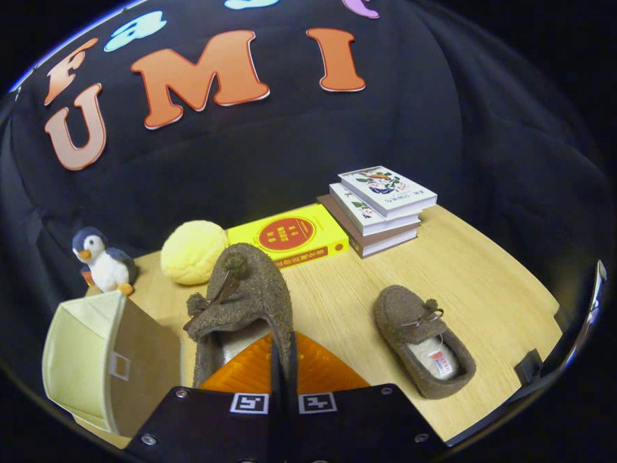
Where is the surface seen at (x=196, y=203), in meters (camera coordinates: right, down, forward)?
(-0.344, -0.102, 0.635)

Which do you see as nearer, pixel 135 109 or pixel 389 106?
pixel 135 109

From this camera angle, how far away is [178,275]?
40.9 cm

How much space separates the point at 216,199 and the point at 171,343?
49.2cm

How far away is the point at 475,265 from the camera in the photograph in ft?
1.300

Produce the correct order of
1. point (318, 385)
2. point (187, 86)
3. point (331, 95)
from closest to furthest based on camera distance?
point (318, 385) → point (187, 86) → point (331, 95)

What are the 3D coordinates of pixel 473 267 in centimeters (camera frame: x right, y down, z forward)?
(36.3, 8.3, 39.3)

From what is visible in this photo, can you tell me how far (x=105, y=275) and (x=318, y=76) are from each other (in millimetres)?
851

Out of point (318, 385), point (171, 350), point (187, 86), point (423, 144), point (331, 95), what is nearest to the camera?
point (318, 385)

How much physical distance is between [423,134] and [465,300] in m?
0.662

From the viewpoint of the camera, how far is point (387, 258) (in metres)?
0.467

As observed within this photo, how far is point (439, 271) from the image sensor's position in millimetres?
407

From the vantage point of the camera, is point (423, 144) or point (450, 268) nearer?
point (450, 268)

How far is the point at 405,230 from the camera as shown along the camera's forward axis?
48.4 cm

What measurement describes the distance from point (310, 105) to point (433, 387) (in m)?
0.746

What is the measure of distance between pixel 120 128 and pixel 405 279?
33.84 inches

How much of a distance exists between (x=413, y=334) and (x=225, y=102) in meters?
0.695

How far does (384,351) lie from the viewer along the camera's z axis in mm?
286

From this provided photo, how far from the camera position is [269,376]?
0.272 ft

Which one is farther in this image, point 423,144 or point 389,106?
point 423,144

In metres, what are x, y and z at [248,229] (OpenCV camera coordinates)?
(-0.150, -0.007, 0.559)

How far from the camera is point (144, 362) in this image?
0.195 meters

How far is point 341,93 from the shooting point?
0.559 metres
